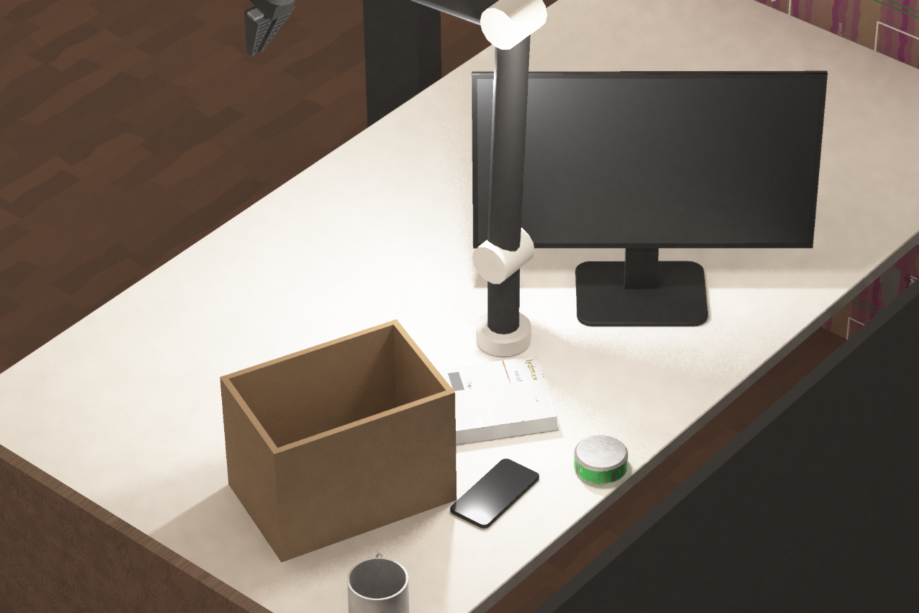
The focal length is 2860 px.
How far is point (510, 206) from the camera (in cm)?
454.5
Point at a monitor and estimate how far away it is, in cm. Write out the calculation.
Pixel: (658, 176)
Opposite edges: (523, 198), (816, 198)
Size in pixels = 816 - 523 = 293 px
Actual size: about 48.3 cm
Distance = focal length * actual size / size in pixels = 2860 * 48.3 / 293 = 471.5 cm
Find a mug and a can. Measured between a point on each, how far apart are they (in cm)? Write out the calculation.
Mug: at (378, 586), depth: about 425.4 cm
Can: at (601, 459), depth: about 446.8 cm
Gap in the image plane: about 38.6 cm
Depth gap = 446.8 - 425.4 = 21.4 cm
Straight-line distance = sqrt(gap in the image plane^2 + depth gap^2) = sqrt(38.6^2 + 21.4^2) = 44.1 cm
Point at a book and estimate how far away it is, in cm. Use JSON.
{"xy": [501, 400], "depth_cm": 458.8}
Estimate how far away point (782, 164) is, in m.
4.67
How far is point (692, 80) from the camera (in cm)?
456.4
